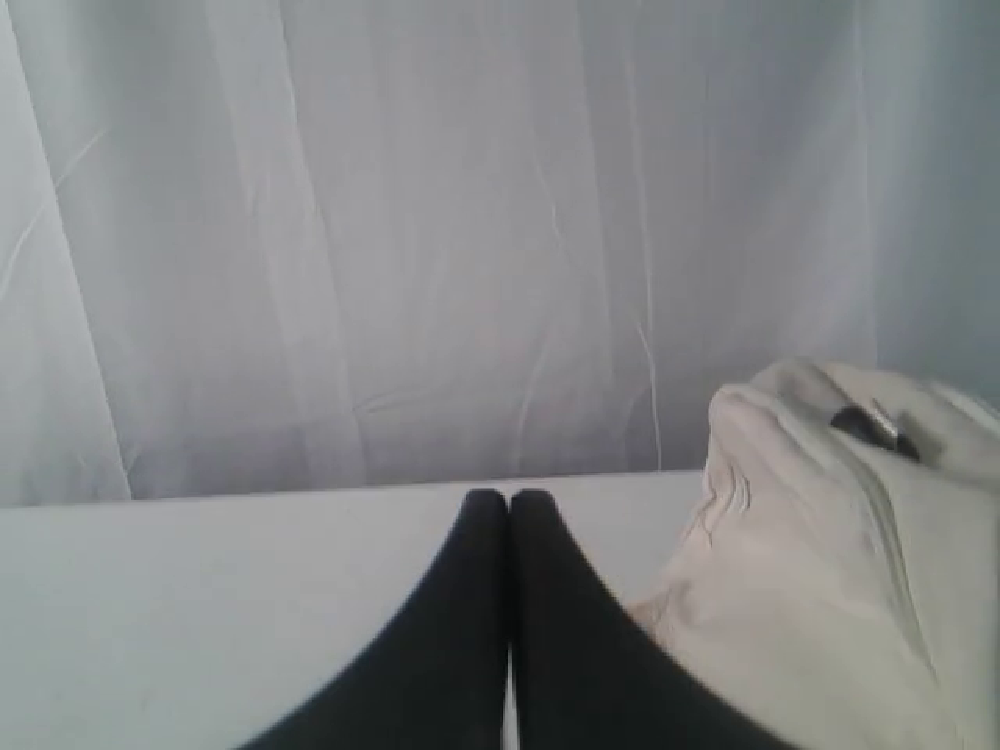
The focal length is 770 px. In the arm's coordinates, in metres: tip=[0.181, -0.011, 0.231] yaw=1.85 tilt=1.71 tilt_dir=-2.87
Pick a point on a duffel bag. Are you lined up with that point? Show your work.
Duffel bag: at (828, 533)
Where the gripper would land if lowered straight down: below the picture
Gap right in the picture ~ 0.123 m
Gap up in the picture ~ 0.161 m
Picture right, in the arm's axes = (cos(yaw), sin(yaw)) = (cos(1.85), sin(1.85)) = (-0.276, 0.961)
Picture up, in the arm's axes = (-sin(yaw), cos(yaw)) = (-0.961, -0.276)
Move = gap right * picture right + gap up * picture up = 0.123 * (-0.276, 0.961) + 0.161 * (-0.961, -0.276) = (-0.189, 0.074) m
New position = tip + move = (0.181, -0.011) + (-0.189, 0.074) = (-0.008, 0.063) m
Distance to move = sqrt((-0.189)**2 + 0.074**2) = 0.203 m
Lined up (within 0.02 m)? 0.203 >= 0.02, so no
